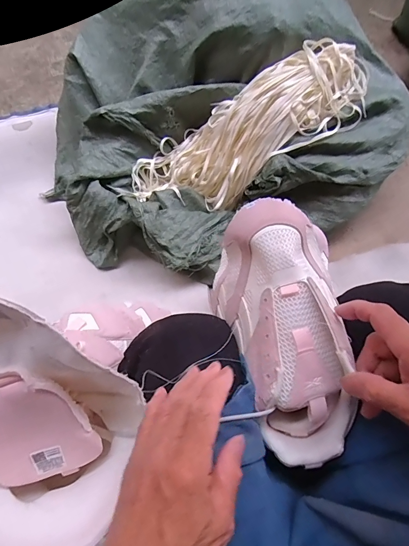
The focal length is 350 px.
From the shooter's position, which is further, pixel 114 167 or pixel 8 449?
pixel 114 167

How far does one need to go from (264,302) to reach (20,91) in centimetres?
108.8

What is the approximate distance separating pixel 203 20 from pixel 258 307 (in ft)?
2.244

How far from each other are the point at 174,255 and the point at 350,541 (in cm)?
54.6

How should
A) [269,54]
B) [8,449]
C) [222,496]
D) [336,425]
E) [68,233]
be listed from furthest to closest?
[68,233] → [269,54] → [336,425] → [8,449] → [222,496]

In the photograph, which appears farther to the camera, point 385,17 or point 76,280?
point 385,17

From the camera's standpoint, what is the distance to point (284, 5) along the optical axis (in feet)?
2.285

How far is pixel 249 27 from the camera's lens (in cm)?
69.9

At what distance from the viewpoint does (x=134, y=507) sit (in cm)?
21.5

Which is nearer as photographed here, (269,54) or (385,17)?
(269,54)

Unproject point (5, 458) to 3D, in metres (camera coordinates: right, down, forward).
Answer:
(-0.164, 0.152, 0.290)

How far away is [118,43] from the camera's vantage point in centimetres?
78.0

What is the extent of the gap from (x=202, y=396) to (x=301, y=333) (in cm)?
11.3

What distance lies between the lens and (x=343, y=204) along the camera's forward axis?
784mm

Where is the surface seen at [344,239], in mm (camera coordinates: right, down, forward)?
(350, -82, 878)

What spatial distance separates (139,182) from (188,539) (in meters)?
0.729

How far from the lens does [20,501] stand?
30.0 centimetres

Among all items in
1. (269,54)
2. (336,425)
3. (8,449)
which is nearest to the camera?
(8,449)

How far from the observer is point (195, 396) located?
0.833 feet

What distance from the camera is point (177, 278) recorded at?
2.600 ft

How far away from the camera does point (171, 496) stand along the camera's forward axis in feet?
0.683

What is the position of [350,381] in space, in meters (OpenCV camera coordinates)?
(0.118, 0.087, 0.285)

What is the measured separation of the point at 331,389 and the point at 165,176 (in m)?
0.663
